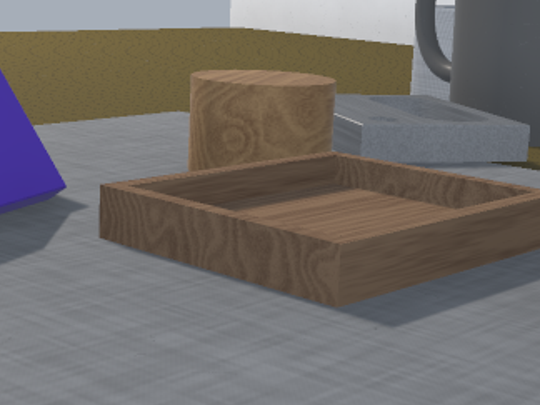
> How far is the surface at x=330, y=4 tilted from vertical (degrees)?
Approximately 0 degrees.
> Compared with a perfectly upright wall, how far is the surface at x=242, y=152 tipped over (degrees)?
Approximately 0 degrees.
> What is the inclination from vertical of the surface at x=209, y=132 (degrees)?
Approximately 0 degrees.
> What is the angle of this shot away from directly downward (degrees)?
Approximately 78 degrees.
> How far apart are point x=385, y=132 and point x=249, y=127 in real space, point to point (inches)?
Approximately 3.0 inches.
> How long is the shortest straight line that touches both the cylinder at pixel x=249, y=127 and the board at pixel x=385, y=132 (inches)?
Approximately 0.9 inches.
